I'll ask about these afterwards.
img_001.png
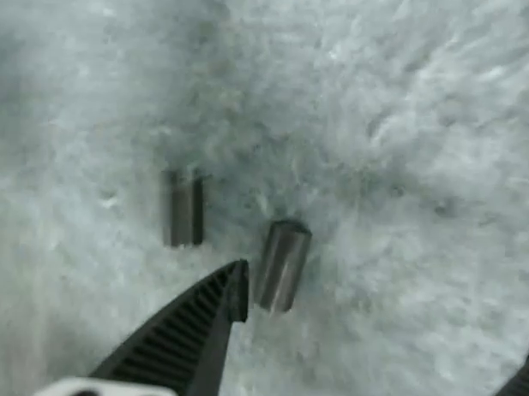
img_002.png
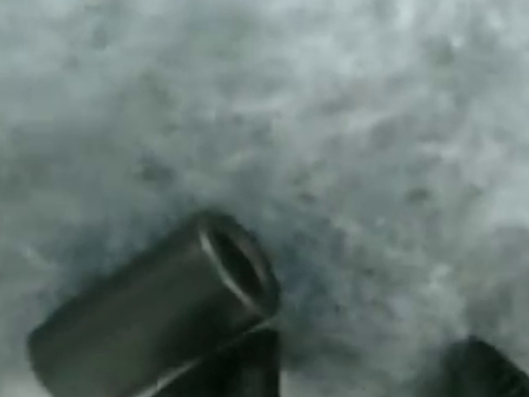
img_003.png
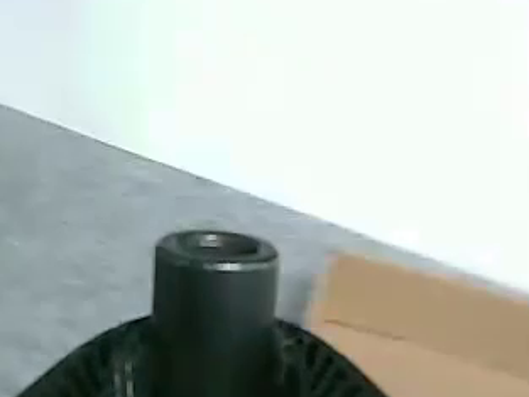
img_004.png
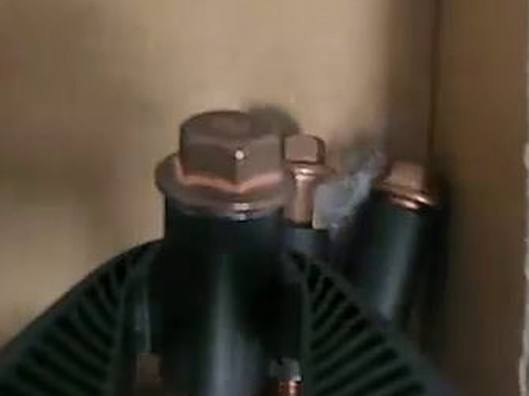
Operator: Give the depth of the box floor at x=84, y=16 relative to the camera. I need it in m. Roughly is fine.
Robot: Approx. 0.19 meters.
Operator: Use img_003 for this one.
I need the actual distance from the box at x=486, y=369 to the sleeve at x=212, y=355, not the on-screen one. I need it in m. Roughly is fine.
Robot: Approx. 0.37 meters.
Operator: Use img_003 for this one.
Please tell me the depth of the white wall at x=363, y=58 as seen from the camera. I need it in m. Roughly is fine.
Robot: Approx. 0.52 meters.
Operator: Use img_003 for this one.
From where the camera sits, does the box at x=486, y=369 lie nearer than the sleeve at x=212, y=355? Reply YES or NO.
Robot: NO.
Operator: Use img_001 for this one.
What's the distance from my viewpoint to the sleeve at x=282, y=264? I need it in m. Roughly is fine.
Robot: Approx. 0.16 meters.
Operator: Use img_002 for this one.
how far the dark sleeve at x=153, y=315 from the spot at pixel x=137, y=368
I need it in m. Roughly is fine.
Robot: Approx. 0.01 meters.
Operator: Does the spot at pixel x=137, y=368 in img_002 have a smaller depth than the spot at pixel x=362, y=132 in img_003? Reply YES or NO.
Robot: YES.
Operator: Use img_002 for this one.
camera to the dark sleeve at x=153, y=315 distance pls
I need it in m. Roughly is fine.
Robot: Approx. 0.11 meters.
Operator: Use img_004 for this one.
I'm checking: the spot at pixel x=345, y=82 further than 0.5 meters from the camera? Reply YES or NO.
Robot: NO.
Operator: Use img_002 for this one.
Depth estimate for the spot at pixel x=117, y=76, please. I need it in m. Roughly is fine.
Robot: Approx. 0.11 meters.
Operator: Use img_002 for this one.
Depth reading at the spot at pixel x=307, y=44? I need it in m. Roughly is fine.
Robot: Approx. 0.11 meters.
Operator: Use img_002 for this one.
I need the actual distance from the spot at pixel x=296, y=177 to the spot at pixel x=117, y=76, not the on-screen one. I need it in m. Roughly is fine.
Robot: Approx. 0.03 meters.
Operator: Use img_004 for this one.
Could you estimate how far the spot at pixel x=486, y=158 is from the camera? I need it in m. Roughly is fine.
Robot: Approx. 0.18 meters.
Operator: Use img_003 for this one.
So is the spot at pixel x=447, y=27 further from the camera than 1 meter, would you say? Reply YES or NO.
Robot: NO.
